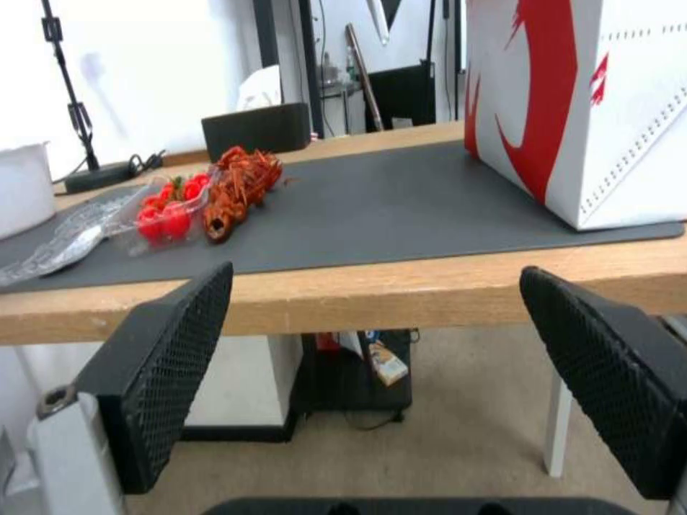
Q1. How far does the camera sit from the white tub at pixel (23, 186)?
A1. 50.8 cm

Q2. Distance, the white tub at pixel (23, 186) to the spot at pixel (311, 361)?
A2. 103.3 cm

Q3. Distance of the spot at pixel (174, 138) from the lens?
A3. 90.3 cm

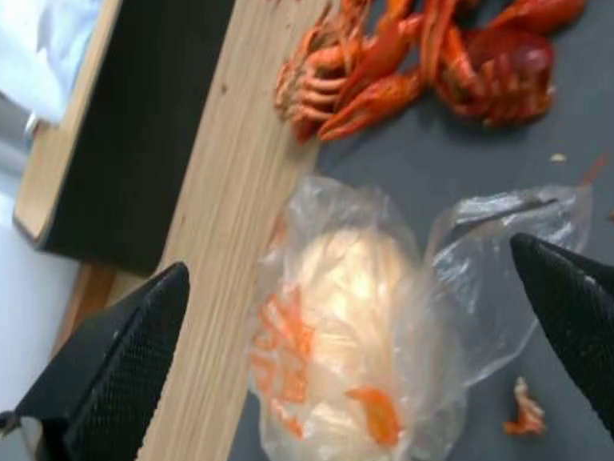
Q4. How far does the camera sit from the spot at pixel (545, 431)?
A4. 14.8 cm

Q5. Distance, the spot at pixel (545, 431) to the spot at pixel (456, 86)?
A5. 11.7 cm

Q6. Distance of the spot at pixel (524, 335) from the lens?
A6. 15.9 cm

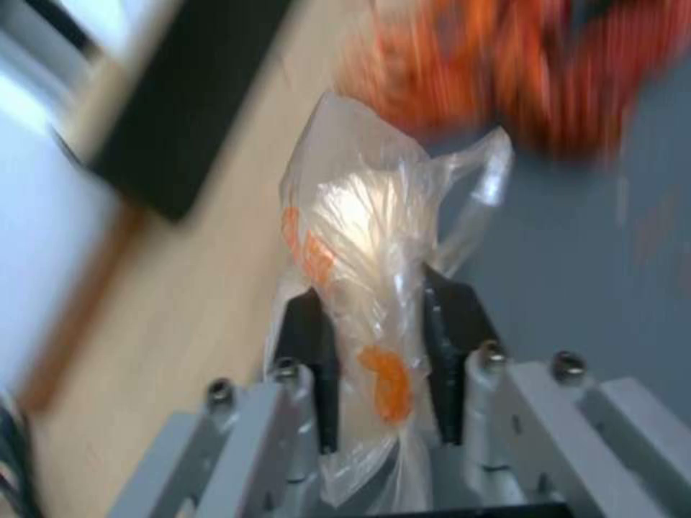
Q7. How far does the camera sit from the spot at pixel (175, 189)?
A7. 25.6 cm

Q8. Distance, the spot at pixel (144, 367) to the spot at pixel (305, 77)?
A8. 20.2 cm

Q9. Distance of the spot at pixel (263, 199) from the lens?
A9. 23.9 cm

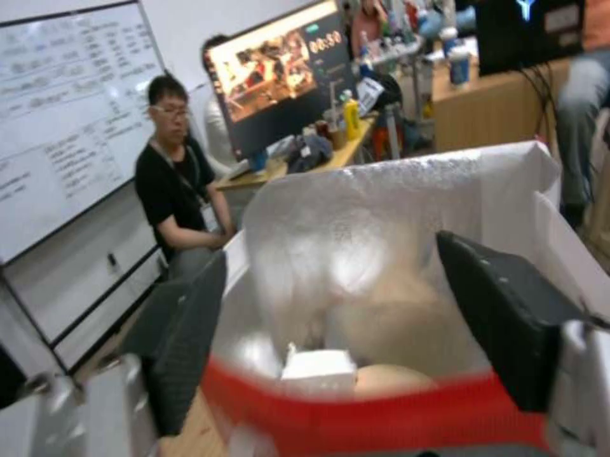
Q10. How far does the camera sit from the spot at pixel (64, 316)?
A10. 216.9 cm

Q11. Distance, the spot at pixel (47, 262) to the spot at pixel (132, 290)?
A11. 62.7 cm

Q12. Distance of the spot at pixel (132, 290) from the lens?
A12. 257.7 cm

